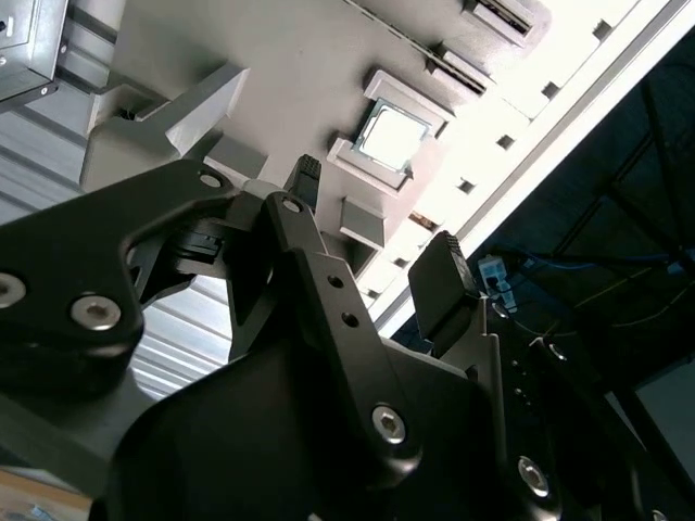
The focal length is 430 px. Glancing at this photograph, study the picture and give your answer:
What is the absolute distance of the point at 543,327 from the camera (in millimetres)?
1455

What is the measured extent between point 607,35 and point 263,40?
20.4cm

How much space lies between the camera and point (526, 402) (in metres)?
0.089

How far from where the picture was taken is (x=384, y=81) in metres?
0.255

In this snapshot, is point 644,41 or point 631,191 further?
point 631,191

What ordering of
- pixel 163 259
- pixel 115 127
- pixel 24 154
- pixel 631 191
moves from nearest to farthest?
pixel 163 259 → pixel 115 127 → pixel 24 154 → pixel 631 191

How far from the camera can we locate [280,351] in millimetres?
79

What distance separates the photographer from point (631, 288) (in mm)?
1337

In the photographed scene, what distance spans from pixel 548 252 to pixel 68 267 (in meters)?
1.383

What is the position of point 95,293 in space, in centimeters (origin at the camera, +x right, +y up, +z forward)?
(-3.8, -0.5, 6.5)

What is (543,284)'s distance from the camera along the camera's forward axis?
134.2 cm

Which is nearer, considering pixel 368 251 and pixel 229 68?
pixel 229 68

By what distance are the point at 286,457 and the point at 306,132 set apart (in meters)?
0.248

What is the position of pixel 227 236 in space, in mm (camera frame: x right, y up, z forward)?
(-30, 6, 108)

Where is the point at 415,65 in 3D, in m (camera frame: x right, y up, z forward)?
(0.042, 0.116, 0.257)

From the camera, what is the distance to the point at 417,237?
1.099ft

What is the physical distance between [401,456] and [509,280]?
54.30 inches

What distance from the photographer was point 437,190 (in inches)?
12.23

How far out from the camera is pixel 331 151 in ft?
0.913

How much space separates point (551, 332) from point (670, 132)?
0.699 meters

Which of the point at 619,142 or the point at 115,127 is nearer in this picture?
the point at 115,127

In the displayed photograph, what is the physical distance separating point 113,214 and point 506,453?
0.084 metres

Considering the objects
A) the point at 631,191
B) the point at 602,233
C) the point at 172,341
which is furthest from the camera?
the point at 602,233
